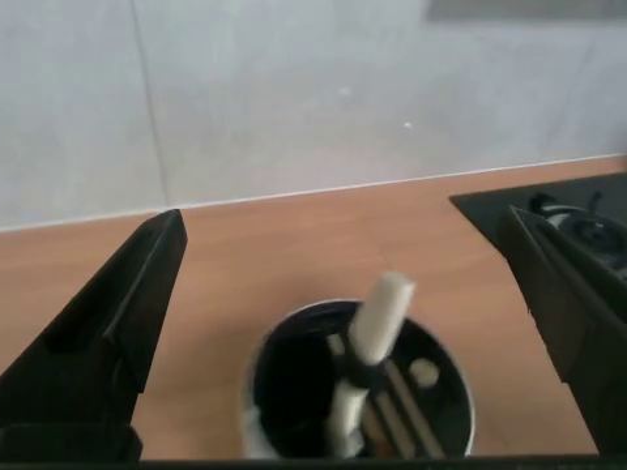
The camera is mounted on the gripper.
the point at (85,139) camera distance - 62 cm
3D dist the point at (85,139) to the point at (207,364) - 39 cm
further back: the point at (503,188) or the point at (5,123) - the point at (503,188)
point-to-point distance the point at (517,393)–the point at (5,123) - 75 cm
